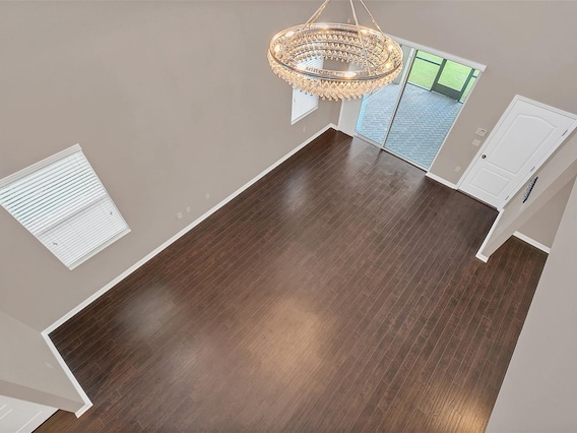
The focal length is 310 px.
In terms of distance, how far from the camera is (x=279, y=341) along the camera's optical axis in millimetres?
3944

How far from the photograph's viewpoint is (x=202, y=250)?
15.4ft

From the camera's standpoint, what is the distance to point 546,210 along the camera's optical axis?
459 cm

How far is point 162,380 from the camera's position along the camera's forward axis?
358 cm

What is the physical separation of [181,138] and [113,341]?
262 centimetres

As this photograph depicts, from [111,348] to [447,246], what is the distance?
496cm

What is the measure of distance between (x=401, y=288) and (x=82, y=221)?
163 inches

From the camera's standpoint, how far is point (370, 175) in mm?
5892

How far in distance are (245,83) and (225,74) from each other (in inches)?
16.3

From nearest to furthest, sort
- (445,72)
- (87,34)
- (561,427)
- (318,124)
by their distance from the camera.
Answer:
(561,427)
(87,34)
(318,124)
(445,72)

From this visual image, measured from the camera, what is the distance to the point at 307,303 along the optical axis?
4.27 metres

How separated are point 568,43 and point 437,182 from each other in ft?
8.73

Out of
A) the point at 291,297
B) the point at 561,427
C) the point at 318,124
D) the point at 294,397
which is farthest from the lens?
the point at 318,124

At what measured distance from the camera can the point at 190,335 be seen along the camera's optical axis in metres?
3.91

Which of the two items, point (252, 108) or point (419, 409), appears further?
point (252, 108)

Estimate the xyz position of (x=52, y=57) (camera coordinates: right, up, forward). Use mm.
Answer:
(-1795, 1208, 2340)

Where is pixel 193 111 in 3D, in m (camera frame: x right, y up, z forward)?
(-1.13, 1.25, 3.68)

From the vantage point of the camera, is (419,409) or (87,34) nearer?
(87,34)

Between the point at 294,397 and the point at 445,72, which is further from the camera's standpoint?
the point at 445,72

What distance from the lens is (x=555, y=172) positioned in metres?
3.72

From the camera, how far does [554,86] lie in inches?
154

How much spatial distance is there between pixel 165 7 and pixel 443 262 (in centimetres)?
477

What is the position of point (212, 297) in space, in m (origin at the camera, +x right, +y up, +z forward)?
(-1.03, -1.10, 4.23)
